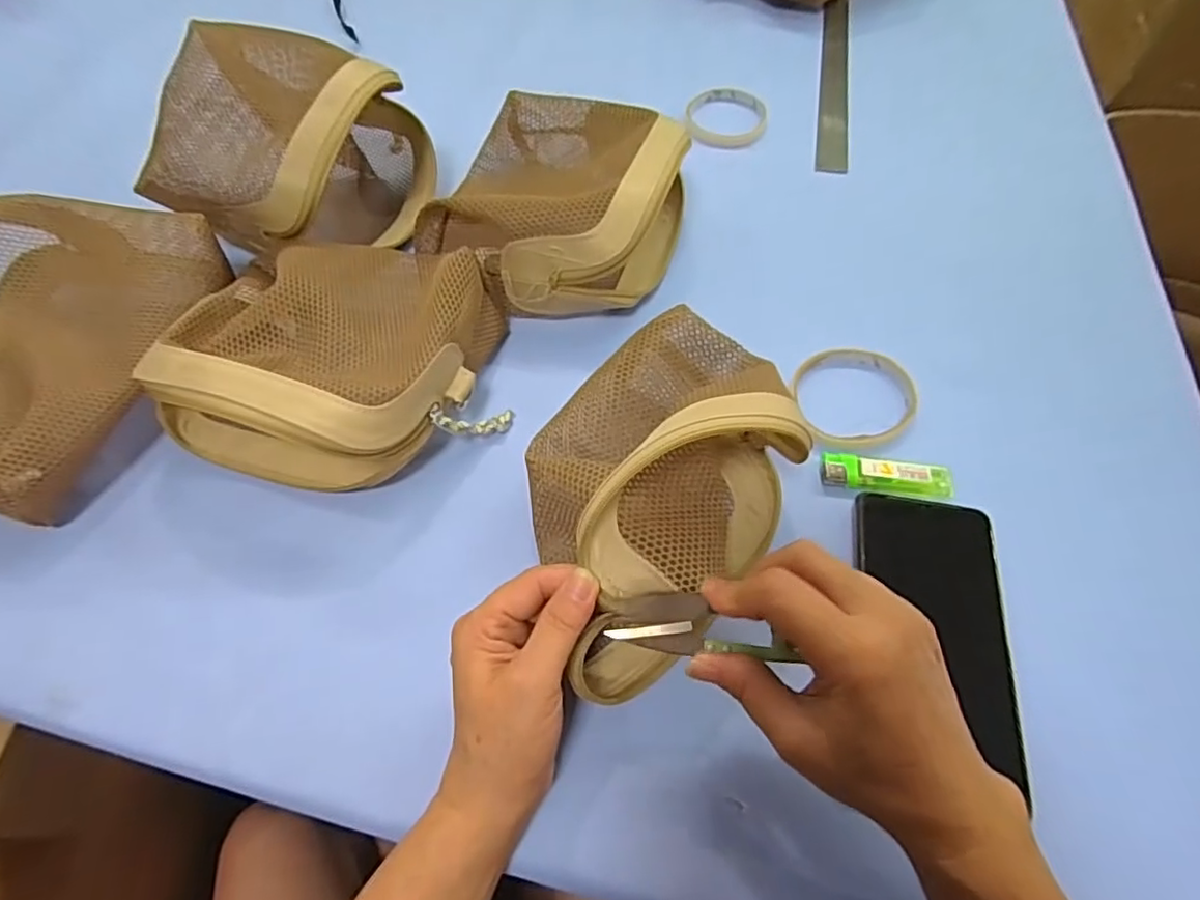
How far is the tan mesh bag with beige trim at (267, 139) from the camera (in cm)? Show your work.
Edge pixels: (135, 184), (437, 182)
Real size parallel to the image plane ≈ 24.0 cm
Size in the image = √((437 - 135)² + (184 - 182)²) = 302 px
Focal length ≈ 630 px
Distance = focal length · real size / size in the image = 630 · 24.0 / 302 = 50.1 cm
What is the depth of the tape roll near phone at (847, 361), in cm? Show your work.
Edge pixels: (792, 392), (917, 392)
Real size parallel to the image plane ≈ 8.8 cm
Size in the image = 917 - 792 = 125 px
Distance = focal length · real size / size in the image = 630 · 8.8 / 125 = 44.4 cm
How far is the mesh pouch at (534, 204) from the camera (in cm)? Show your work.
Edge pixels: (419, 214), (683, 214)
Real size parallel to the image plane ≈ 20.8 cm
Size in the image = 683 - 419 = 264 px
Distance = focal length · real size / size in the image = 630 · 20.8 / 264 = 49.6 cm
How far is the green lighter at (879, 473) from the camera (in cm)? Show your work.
Edge pixels: (820, 467), (953, 485)
Real size parallel to the image plane ≈ 8.5 cm
Size in the image = √((953 - 820)² + (485 - 467)²) = 134 px
Distance = focal length · real size / size in the image = 630 · 8.5 / 134 = 40.0 cm
